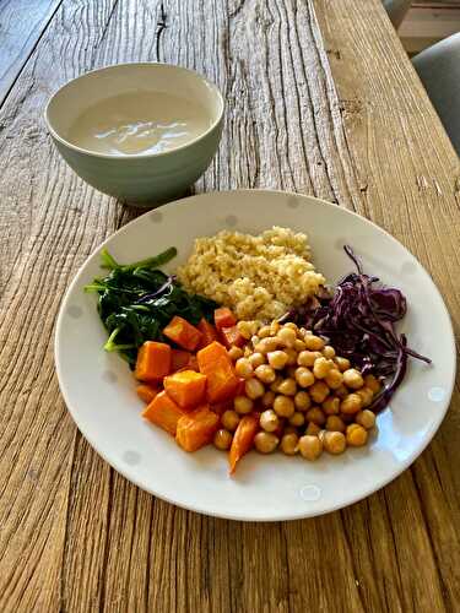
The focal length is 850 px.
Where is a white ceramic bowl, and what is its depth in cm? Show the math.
Location: (140, 166)
Edge pixels: (46, 118), (217, 144)
Size in the image = √((217 - 46)² + (144 - 118)²) = 173 px
Physical size ≈ 13.4 cm
Depth = focal length · physical size / size in the image = 850 · 13.4 / 173 = 65.8 cm
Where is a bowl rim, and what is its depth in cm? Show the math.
Location: (135, 155)
Edge pixels: (46, 121), (223, 101)
Size in the image = √((223 - 46)² + (121 - 101)²) = 178 px
Physical size ≈ 13.3 cm
Depth = focal length · physical size / size in the image = 850 · 13.3 / 178 = 63.5 cm
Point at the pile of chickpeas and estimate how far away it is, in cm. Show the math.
Location: (298, 392)
Edge pixels: (230, 353), (368, 434)
Size in the image = √((368 - 230)² + (434 - 353)²) = 160 px
Physical size ≈ 10.5 cm
Depth = focal length · physical size / size in the image = 850 · 10.5 / 160 = 55.8 cm
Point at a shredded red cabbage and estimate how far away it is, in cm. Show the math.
Location: (362, 327)
Edge pixels: (335, 287), (401, 381)
Size in the image = √((401 - 335)² + (381 - 287)²) = 115 px
Physical size ≈ 8.1 cm
Depth = focal length · physical size / size in the image = 850 · 8.1 / 115 = 59.9 cm
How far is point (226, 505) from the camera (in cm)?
49.1
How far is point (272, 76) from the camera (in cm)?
83.5
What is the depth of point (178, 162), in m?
0.64
